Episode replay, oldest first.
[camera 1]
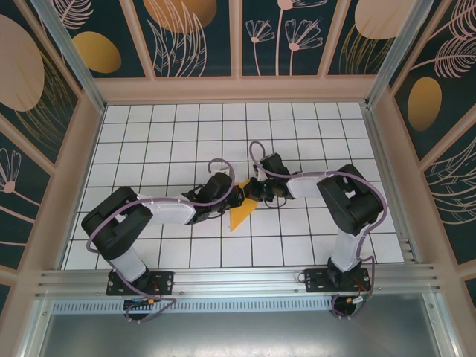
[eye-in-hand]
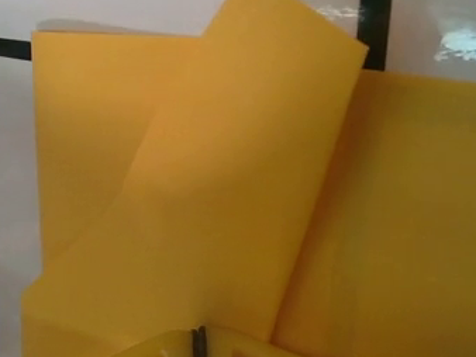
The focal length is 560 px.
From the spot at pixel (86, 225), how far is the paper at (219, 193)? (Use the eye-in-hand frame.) 1.5 inches
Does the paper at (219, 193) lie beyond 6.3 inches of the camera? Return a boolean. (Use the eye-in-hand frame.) false
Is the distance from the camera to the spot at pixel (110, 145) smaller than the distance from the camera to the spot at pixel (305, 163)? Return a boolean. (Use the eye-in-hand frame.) false
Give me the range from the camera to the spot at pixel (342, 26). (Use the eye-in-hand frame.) 2.7 inches
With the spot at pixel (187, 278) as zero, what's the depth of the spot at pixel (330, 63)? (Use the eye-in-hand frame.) -1.0 inches
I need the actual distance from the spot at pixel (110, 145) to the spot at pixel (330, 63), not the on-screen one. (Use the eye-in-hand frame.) 1.8 inches
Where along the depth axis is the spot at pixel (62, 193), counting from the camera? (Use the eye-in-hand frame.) 4.4 inches
